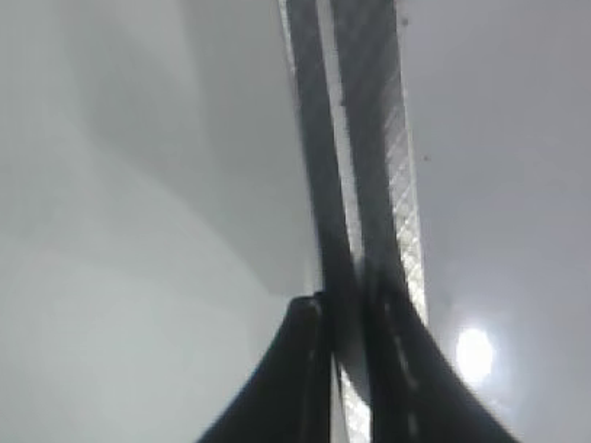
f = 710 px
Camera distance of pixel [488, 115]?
0.111 meters
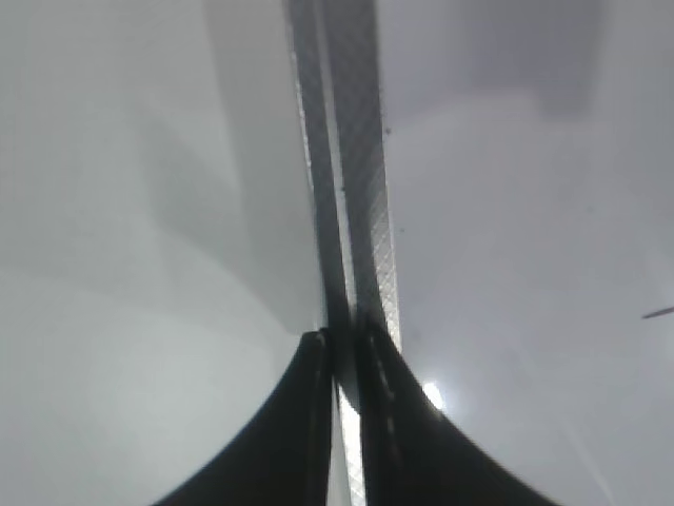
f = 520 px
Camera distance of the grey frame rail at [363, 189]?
0.116 meters
